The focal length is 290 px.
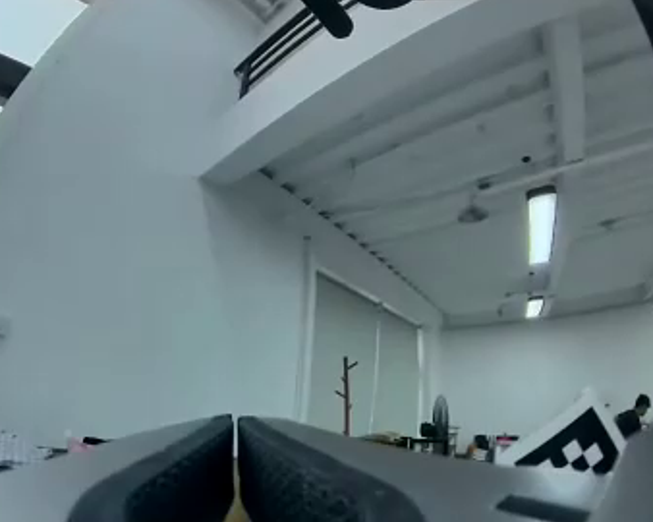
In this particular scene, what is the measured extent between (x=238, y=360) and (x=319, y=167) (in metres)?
1.741

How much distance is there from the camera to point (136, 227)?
154.2 centimetres

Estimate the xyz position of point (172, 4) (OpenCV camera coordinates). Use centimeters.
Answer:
(-136.8, -272.0, 216.8)

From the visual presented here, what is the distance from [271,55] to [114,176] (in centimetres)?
199.6

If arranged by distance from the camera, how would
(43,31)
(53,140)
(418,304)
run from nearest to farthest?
(53,140)
(43,31)
(418,304)

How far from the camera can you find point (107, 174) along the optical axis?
1.427 metres

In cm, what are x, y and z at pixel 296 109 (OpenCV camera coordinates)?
(-13.3, -85.5, 155.3)

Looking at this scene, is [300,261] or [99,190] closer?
[99,190]

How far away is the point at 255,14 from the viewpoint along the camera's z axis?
10.682 feet

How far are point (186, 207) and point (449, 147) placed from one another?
2.066 metres

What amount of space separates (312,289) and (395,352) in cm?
260.0

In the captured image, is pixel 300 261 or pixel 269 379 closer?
pixel 269 379

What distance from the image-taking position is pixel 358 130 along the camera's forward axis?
7.027 ft

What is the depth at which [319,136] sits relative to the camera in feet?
7.156

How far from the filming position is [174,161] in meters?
1.886

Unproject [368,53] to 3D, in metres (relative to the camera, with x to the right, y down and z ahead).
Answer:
(0.254, -1.003, 1.307)

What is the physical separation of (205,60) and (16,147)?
6.699 ft

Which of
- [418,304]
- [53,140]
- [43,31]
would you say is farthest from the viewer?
[418,304]

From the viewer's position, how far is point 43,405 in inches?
35.20

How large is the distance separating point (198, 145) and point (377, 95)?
4.722 feet

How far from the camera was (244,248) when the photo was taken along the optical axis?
2307mm

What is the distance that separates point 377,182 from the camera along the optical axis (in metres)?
2.705
